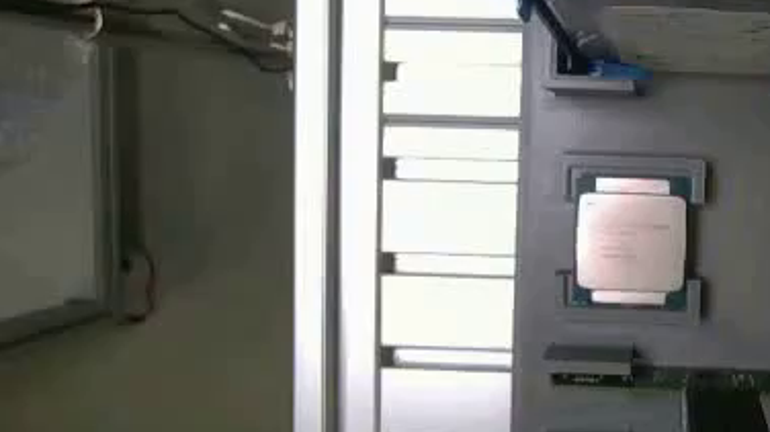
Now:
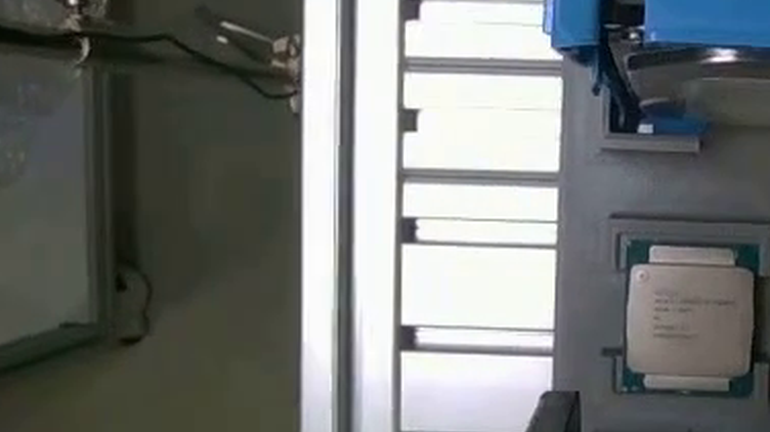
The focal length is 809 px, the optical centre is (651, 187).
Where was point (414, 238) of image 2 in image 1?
[394, 176]
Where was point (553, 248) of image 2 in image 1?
[515, 184]
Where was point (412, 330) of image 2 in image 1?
[392, 256]
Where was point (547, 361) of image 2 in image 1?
[510, 282]
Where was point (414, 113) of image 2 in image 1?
[394, 65]
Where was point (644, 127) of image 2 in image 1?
[593, 75]
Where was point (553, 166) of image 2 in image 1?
[516, 112]
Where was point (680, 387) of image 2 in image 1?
[623, 302]
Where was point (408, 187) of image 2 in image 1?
[388, 130]
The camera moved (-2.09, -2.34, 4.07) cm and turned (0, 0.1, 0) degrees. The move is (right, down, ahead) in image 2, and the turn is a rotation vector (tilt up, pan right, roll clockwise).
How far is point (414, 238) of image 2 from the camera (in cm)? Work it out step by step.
Match in image 1: (394, 176)
Lens distortion: small
Without the rotation = (394, 176) rotated by (0, -0.1, 0) degrees = (392, 176)
Shift in y = 176 - 238 = -62 px
Pixels from centre = 176 - 187 = -11 px
Depth = (focal length * move down - pixels from centre * move ahead) / shift = (809 * (-2.34) - (-11) * 4.07) / (-62) = (-1893.06 - (-44.77)) / (-62) = -1848.29 / (-62) = 29.8 cm
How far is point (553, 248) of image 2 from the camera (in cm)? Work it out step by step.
Match in image 1: (515, 184)
Lens distortion: small
Without the rotation = (515, 184) rotated by (0, -0.1, 0) degrees = (514, 184)
Shift in y = 184 - 248 = -64 px
Pixels from centre = 184 - 187 = -3 px
Depth = (focal length * move down - pixels from centre * move ahead) / shift = (809 * (-2.34) - (-3) * 4.07) / (-64) = (-1893.06 - (-12.21)) / (-64) = -1880.85 / (-64) = 29.4 cm
